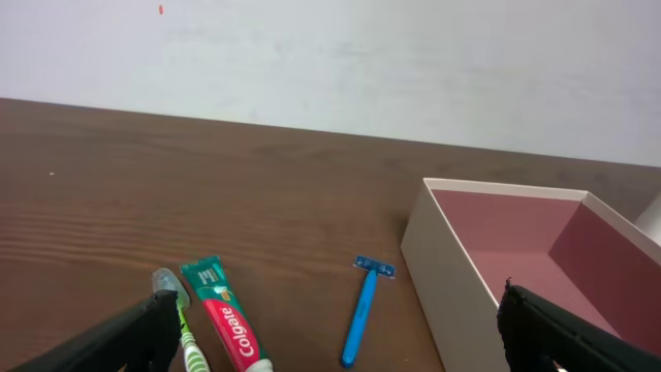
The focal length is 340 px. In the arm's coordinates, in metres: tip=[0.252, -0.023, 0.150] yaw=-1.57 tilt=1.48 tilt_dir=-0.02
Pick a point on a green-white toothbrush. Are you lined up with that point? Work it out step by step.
Green-white toothbrush: at (163, 278)
Where the gripper would land if lowered straight down: below the picture
Error right in the picture ~ -0.110 m
Error up in the picture ~ 0.121 m
Picture right, in the arm's axes = (cos(yaw), sin(yaw)) = (cos(-1.57), sin(-1.57)) = (0.001, -1.000)
Picture up, in the arm's axes = (-sin(yaw), cos(yaw)) = (1.000, 0.001)
Move = error right * picture right + error up * picture up = -0.110 * (0.001, -1.000) + 0.121 * (1.000, 0.001) = (0.121, 0.110) m
Target = tip + move = (0.252, -0.023) + (0.121, 0.110) = (0.373, 0.087) m
Distance to move = sqrt(0.121**2 + 0.110**2) = 0.164 m
Lined up (within 0.02 m)? 0.164 >= 0.02, so no
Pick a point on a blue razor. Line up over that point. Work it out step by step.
Blue razor: at (377, 268)
Where the gripper would land if lowered straight down: below the picture
Error right in the picture ~ 0.072 m
Error up in the picture ~ 0.178 m
Picture right, in the arm's axes = (cos(yaw), sin(yaw)) = (cos(-1.57), sin(-1.57)) = (0.001, -1.000)
Picture up, in the arm's axes = (-sin(yaw), cos(yaw)) = (1.000, 0.001)
Move = error right * picture right + error up * picture up = 0.072 * (0.001, -1.000) + 0.178 * (1.000, 0.001) = (0.178, -0.072) m
Target = tip + move = (0.252, -0.023) + (0.178, -0.072) = (0.430, -0.095) m
Distance to move = sqrt(0.178**2 + (-0.072)**2) = 0.192 m
Lined up already (within 0.02 m)? 0.192 >= 0.02, so no
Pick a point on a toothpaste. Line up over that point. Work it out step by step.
Toothpaste: at (202, 273)
Where the gripper would land if lowered straight down: below the picture
Error right in the picture ~ -0.087 m
Error up in the picture ~ 0.141 m
Picture right, in the arm's axes = (cos(yaw), sin(yaw)) = (cos(-1.57), sin(-1.57)) = (0.001, -1.000)
Picture up, in the arm's axes = (-sin(yaw), cos(yaw)) = (1.000, 0.001)
Move = error right * picture right + error up * picture up = -0.087 * (0.001, -1.000) + 0.141 * (1.000, 0.001) = (0.141, 0.087) m
Target = tip + move = (0.252, -0.023) + (0.141, 0.087) = (0.393, 0.064) m
Distance to move = sqrt(0.141**2 + 0.087**2) = 0.166 m
Lined up already (within 0.02 m)? 0.166 >= 0.02, so no
